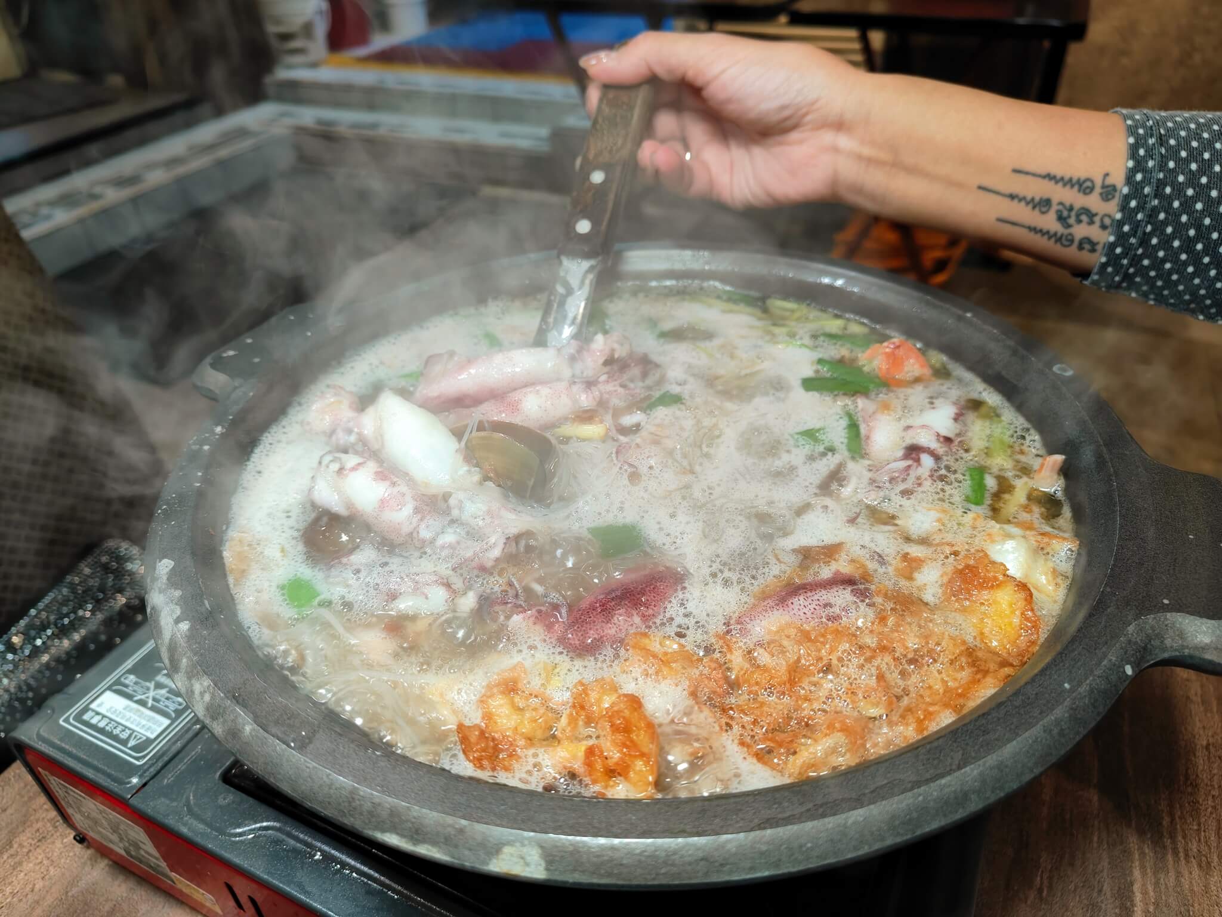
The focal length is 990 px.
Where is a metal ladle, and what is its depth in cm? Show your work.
Location: (595, 208)
Opposite edges: (554, 345), (632, 86)
Apparent size = √((632 - 554)² + (345 - 86)²) = 270 px
Real size ≈ 13.5 cm
Depth = focal length × real size / apparent size = 990 × 13.5 / 270 = 49.5 cm
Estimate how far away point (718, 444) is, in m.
0.446
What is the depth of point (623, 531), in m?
0.402
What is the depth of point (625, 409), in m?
0.460
